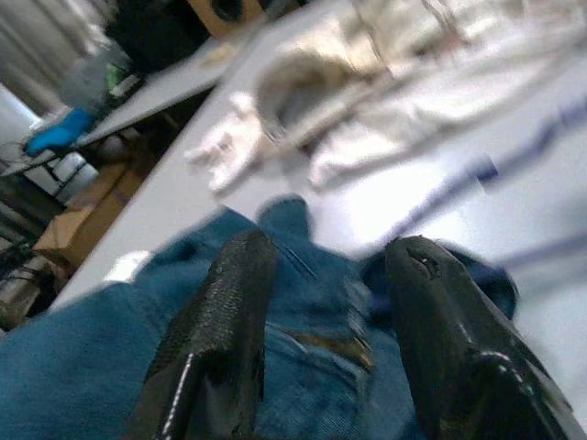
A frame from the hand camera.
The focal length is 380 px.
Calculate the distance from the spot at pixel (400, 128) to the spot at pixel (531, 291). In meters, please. 0.197
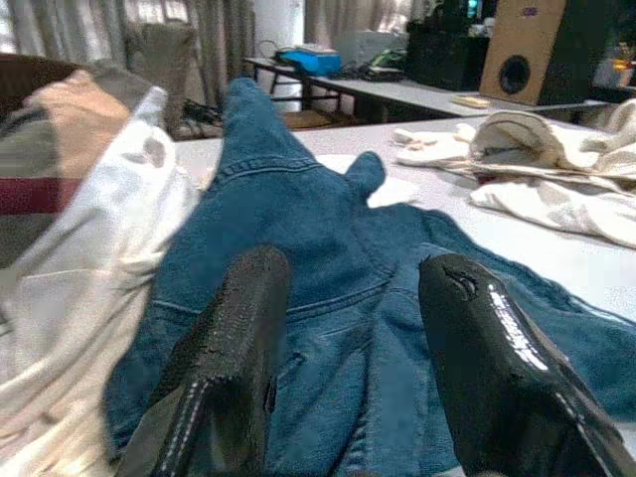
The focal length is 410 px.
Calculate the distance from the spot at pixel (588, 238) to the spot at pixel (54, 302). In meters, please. 0.503
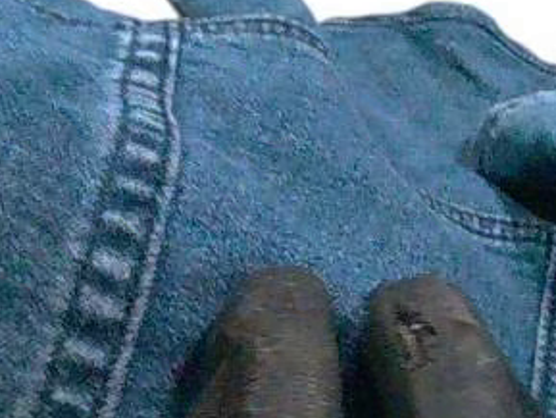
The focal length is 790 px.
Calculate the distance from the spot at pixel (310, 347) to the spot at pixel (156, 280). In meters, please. 0.028
